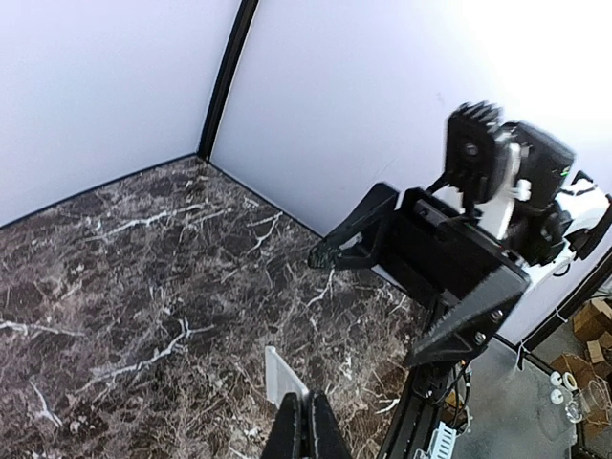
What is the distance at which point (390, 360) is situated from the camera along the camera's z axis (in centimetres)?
53.7

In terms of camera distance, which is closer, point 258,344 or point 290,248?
point 258,344

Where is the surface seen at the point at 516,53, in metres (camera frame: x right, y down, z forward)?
(0.415, -0.338, 0.463)

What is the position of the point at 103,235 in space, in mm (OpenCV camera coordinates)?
(-349, 9, 519)

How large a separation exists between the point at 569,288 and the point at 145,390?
0.85 m

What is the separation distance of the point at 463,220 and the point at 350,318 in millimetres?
419

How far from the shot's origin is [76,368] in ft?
1.08

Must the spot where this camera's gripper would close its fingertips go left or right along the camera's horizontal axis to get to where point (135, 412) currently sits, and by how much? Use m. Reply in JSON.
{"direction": "left", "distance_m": 0.202}

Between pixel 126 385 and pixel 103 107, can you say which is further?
pixel 103 107

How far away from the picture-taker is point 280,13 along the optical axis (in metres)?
0.66

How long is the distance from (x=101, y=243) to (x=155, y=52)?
0.40 m

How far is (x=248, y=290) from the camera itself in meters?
0.55

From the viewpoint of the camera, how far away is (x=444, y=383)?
50.8 centimetres

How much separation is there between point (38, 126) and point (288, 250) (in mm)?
547

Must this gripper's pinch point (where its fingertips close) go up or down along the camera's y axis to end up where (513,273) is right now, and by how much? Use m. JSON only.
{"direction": "up", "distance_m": 0.030}

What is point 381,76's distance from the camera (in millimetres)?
619

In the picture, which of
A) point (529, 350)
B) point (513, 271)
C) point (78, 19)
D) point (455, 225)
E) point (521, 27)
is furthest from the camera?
point (529, 350)

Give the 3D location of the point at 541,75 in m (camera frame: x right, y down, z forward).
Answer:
(0.463, -0.296, 0.455)

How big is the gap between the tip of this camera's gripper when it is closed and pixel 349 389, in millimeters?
425

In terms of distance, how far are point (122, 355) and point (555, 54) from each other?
877mm

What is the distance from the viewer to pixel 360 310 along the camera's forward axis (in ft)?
2.01

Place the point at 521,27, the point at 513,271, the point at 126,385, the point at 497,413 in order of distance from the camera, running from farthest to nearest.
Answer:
the point at 497,413
the point at 521,27
the point at 126,385
the point at 513,271

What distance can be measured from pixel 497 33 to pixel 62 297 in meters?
0.87

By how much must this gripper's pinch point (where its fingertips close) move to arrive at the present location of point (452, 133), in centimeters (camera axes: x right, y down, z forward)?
(8.4, -10.8, 7.1)

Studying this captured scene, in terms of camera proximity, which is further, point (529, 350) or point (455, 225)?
point (529, 350)

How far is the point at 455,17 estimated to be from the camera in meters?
0.49

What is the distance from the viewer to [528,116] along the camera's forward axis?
0.50 metres
